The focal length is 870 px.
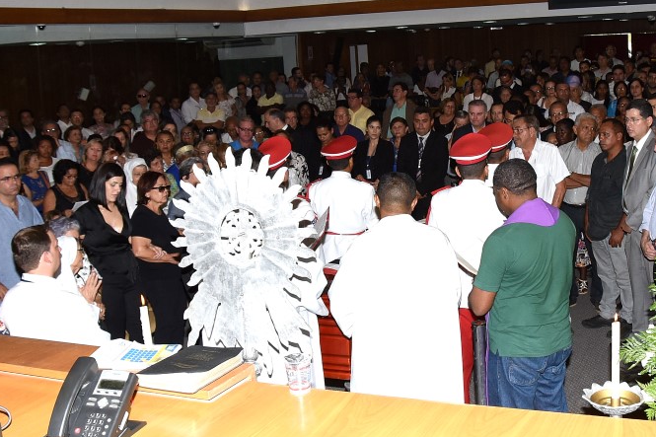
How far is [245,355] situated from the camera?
3387 mm

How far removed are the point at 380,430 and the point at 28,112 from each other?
9348 mm

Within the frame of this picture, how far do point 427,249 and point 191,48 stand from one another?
10.6m

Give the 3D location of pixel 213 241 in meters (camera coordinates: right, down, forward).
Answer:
(-0.42, 0.08, 3.33)

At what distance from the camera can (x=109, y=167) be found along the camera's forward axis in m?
5.76

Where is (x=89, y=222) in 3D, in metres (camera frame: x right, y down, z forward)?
(-1.48, 0.02, 5.62)

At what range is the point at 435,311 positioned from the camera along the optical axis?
12.8 ft

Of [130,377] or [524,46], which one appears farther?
[524,46]

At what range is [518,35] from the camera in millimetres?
19704

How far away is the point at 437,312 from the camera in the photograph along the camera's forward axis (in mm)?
3907

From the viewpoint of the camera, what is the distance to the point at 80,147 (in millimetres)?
9494

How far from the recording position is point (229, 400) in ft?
8.83

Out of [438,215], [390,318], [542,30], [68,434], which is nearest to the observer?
[68,434]

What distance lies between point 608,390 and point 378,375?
1.40 metres

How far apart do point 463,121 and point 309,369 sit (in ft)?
22.0

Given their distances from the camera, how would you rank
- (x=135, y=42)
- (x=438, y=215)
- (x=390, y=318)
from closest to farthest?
(x=390, y=318)
(x=438, y=215)
(x=135, y=42)

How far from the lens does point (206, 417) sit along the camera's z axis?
2591mm

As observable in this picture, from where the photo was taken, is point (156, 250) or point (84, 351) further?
point (156, 250)

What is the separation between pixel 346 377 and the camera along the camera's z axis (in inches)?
189

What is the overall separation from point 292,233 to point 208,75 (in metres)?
11.2

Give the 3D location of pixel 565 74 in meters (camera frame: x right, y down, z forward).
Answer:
(3.66, -2.22, 13.03)

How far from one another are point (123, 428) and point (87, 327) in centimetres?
154

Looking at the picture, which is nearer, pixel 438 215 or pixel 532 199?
pixel 532 199
